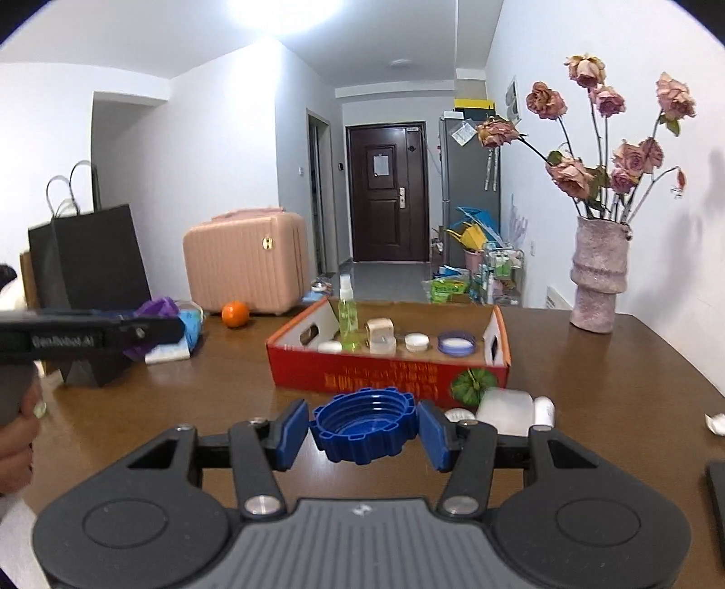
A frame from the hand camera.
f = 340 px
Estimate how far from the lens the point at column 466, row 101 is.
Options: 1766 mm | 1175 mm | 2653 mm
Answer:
2653 mm
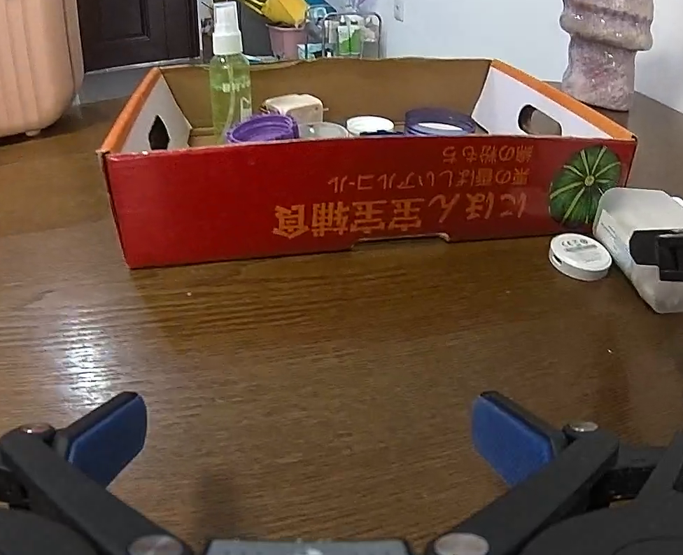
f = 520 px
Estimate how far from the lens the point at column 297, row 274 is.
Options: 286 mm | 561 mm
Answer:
286 mm
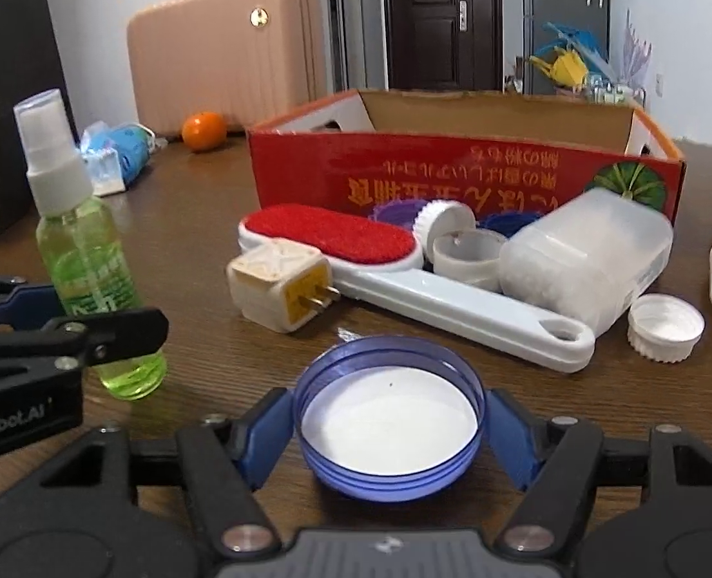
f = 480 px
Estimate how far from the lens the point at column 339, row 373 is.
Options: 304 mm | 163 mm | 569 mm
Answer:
163 mm
